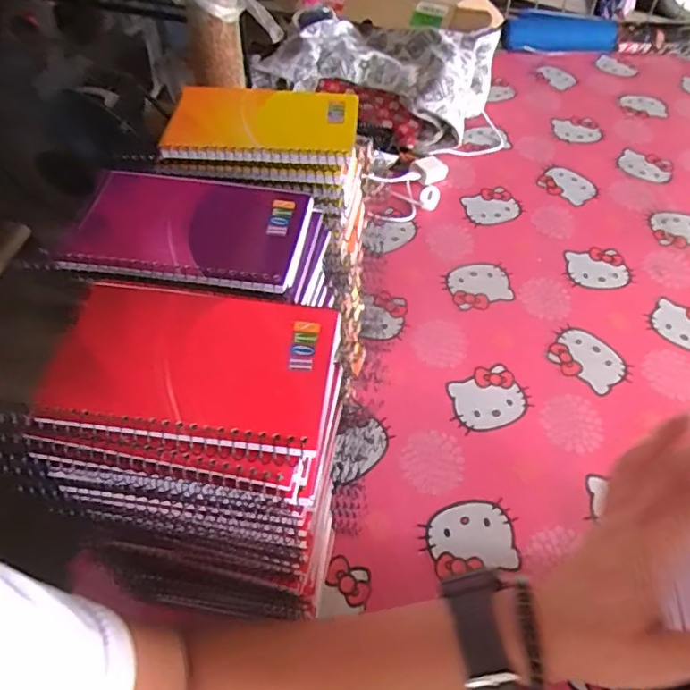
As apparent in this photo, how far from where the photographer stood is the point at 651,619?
10.13 inches

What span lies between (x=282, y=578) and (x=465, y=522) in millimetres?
218

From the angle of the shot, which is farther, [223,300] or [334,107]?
[334,107]

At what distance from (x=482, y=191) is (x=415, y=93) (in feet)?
0.549

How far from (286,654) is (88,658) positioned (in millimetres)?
104

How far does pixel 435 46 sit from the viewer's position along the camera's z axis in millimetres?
825

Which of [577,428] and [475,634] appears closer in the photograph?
[475,634]

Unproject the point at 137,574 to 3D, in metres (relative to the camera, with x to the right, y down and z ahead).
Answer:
(-0.157, 0.174, 0.423)

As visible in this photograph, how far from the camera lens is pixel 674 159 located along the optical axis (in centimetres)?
85.2

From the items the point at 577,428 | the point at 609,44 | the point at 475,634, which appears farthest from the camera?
the point at 609,44

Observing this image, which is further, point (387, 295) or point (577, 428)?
point (387, 295)

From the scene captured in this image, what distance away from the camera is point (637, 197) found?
798 millimetres

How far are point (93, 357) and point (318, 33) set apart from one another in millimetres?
773

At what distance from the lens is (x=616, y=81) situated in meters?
1.008

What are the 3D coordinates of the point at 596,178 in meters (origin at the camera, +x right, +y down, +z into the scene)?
(0.375, -0.248, 0.831)

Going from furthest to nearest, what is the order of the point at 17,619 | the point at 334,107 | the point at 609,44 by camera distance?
the point at 609,44
the point at 334,107
the point at 17,619

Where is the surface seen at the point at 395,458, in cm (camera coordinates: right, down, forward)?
(4.9, 11.1, 54.6)

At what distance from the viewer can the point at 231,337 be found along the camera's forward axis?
0.278 metres

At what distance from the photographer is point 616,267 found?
712mm

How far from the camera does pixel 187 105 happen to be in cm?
40.7

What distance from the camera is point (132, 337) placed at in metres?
0.282

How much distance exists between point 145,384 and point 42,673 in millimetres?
138

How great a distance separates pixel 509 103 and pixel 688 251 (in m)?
0.389
